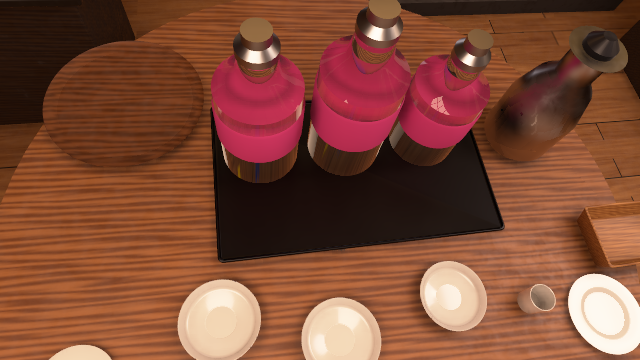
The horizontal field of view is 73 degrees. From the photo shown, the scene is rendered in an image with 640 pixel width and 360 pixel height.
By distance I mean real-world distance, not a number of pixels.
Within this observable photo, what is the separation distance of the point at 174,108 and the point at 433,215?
3.362 ft

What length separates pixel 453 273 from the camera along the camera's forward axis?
1.434 metres

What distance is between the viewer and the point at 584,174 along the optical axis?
5.507 feet

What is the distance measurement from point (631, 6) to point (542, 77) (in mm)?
2731

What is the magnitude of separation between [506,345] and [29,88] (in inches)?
92.47

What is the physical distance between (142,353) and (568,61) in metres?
1.538

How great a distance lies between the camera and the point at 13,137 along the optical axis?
230.5 cm

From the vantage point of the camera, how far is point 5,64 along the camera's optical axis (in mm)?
1938

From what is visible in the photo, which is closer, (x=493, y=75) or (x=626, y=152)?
(x=493, y=75)

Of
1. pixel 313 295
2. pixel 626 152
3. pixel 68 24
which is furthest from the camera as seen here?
pixel 626 152

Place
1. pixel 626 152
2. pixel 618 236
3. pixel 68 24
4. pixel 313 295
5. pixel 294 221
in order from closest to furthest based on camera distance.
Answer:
pixel 313 295 → pixel 294 221 → pixel 618 236 → pixel 68 24 → pixel 626 152

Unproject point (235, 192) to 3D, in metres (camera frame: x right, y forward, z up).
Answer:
(-0.291, 1.482, -0.043)

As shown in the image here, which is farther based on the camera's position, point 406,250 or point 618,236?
point 618,236

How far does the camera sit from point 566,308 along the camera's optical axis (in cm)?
143.9

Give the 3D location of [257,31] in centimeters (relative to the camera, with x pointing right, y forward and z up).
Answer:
(-14.7, 101.2, 34.9)

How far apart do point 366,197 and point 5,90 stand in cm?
184.9

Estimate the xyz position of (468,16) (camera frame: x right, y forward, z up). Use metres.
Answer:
(1.060, 3.073, 1.168)

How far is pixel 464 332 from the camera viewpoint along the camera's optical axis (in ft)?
4.494

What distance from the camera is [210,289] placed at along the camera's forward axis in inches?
52.04

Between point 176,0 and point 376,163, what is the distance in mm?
2043

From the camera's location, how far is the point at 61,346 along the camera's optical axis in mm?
1231

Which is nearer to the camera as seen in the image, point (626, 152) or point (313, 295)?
point (313, 295)

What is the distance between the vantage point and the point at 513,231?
1.540 m
